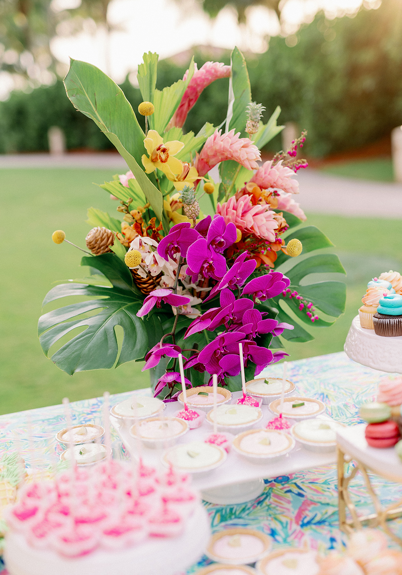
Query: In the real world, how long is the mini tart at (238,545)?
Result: 77 millimeters
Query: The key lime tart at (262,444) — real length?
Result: 79 millimeters
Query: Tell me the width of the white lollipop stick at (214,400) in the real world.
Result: 5 millimeters
